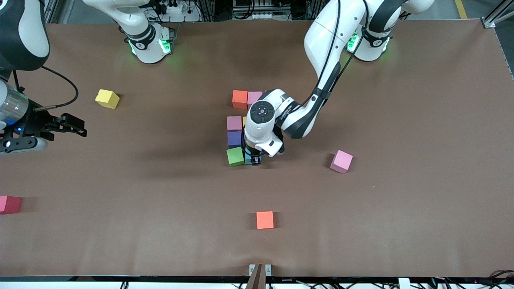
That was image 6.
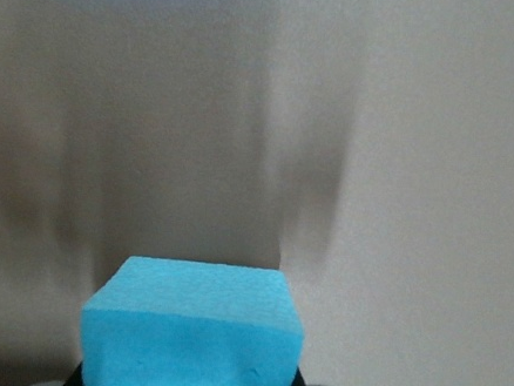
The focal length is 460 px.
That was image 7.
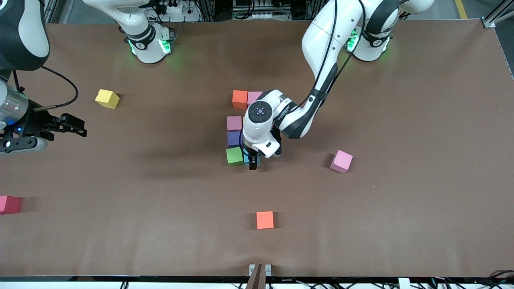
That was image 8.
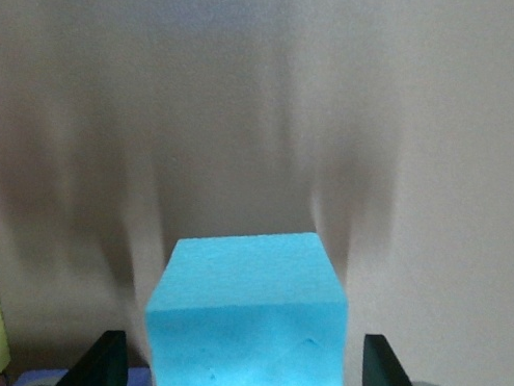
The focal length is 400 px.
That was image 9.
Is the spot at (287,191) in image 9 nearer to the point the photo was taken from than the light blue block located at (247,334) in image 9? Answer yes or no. No
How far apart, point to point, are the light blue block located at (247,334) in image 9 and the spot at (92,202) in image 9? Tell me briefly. Roughly 8.9 centimeters.
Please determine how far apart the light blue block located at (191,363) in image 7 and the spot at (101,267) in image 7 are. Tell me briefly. Roughly 7.1 centimeters in a straight line.
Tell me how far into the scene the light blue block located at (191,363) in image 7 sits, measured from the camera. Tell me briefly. Somewhere near 11.6 centimeters.
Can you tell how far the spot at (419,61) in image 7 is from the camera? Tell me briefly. Close to 16.4 centimeters.
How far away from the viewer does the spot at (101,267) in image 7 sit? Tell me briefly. Around 17.0 centimeters.
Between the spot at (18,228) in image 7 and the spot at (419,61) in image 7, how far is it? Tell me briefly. About 15.7 centimeters, straight-line.
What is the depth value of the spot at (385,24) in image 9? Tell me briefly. I'd say 15.0 centimeters.
